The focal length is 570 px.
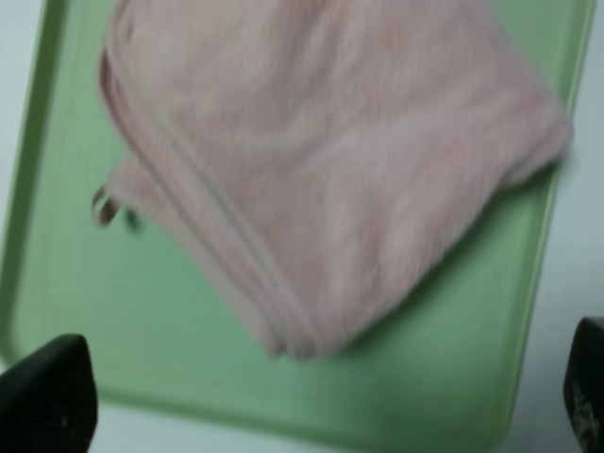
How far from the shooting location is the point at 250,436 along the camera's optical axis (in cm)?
30.1

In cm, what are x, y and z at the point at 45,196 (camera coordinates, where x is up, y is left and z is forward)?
(1.8, 13.6, 30.2)

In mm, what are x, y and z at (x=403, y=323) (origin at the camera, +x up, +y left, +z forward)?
(-47, -49, 293)

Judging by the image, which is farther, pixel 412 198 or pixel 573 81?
pixel 573 81

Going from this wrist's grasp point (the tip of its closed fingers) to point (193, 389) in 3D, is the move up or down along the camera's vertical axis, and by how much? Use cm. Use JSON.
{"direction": "down", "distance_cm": 5.3}

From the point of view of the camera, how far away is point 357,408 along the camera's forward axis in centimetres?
29.4

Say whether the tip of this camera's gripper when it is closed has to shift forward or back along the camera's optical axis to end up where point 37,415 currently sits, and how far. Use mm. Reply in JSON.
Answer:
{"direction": "back", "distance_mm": 23}

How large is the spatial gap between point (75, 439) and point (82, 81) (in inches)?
9.09

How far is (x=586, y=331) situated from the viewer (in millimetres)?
115

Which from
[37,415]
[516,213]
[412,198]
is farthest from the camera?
[516,213]

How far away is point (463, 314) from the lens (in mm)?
290

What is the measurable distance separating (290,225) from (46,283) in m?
0.146

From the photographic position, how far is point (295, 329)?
0.759 ft

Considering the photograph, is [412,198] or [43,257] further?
[43,257]

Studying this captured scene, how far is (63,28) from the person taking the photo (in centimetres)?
30.0

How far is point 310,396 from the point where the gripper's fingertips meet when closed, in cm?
18.1

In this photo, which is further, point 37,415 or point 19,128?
point 19,128

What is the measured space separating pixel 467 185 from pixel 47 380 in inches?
6.88

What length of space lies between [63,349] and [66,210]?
207 millimetres

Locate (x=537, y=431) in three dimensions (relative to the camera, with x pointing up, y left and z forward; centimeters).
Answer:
(-10.2, -11.7, 29.3)

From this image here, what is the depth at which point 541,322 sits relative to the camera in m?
0.292

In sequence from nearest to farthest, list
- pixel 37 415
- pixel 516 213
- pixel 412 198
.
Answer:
pixel 37 415, pixel 412 198, pixel 516 213

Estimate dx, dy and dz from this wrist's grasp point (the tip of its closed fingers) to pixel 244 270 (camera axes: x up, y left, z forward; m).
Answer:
(0.013, 0.030, 0.118)

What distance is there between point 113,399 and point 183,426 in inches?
1.53

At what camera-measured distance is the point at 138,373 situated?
11.85 inches

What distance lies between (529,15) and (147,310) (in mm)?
245

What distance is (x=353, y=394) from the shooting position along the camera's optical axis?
29.5 cm
